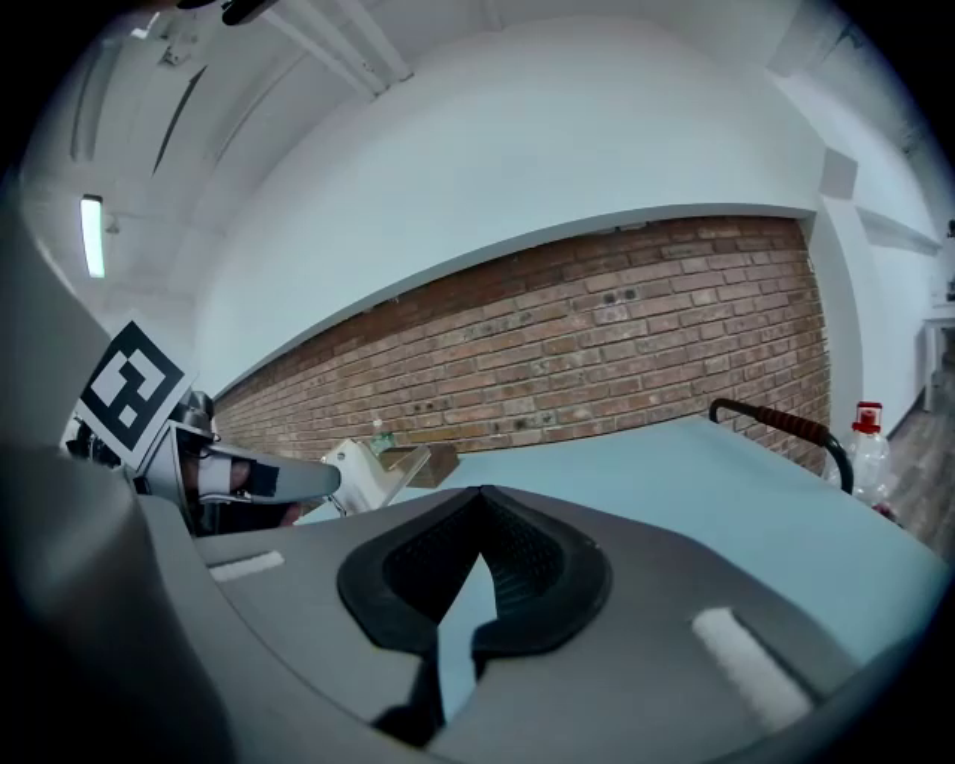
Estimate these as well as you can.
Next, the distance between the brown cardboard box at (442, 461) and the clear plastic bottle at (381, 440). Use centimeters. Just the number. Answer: 25.1
